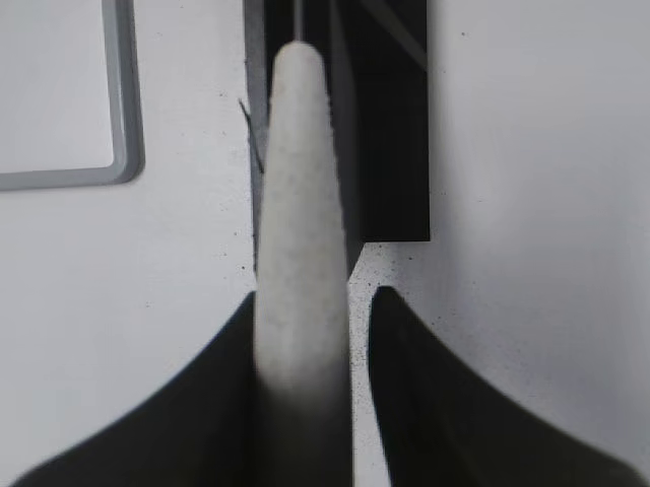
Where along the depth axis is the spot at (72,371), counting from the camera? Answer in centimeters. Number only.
26.2
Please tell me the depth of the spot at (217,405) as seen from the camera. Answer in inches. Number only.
2.9
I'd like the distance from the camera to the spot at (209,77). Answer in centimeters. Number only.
24.0
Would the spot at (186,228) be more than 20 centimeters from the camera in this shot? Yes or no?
yes
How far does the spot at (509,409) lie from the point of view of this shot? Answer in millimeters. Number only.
72
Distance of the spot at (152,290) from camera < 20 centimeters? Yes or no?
no
